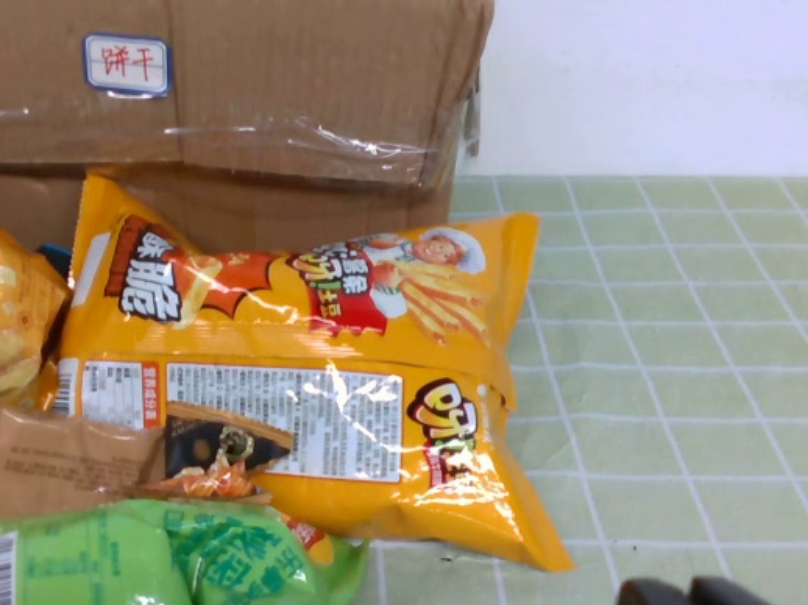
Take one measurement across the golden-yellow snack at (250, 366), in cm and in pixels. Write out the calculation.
True size ≈ 20.6 cm
Endpoints: (61, 349), (513, 390)
Size in pixels = sqrt((513 - 61)^2 + (390 - 349)^2) = 454 px
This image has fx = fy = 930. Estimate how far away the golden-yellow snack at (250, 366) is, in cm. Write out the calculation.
Distance from the camera = focal length * true size / size in pixels = 930 * 20.6 / 454 = 42.2 cm
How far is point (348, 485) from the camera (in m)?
0.383
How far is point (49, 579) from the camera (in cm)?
29.6
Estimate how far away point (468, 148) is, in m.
0.464
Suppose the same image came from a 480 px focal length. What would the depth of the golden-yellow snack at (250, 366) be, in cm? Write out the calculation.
Distance from the camera = focal length * true size / size in pixels = 480 * 20.6 / 454 = 21.8 cm
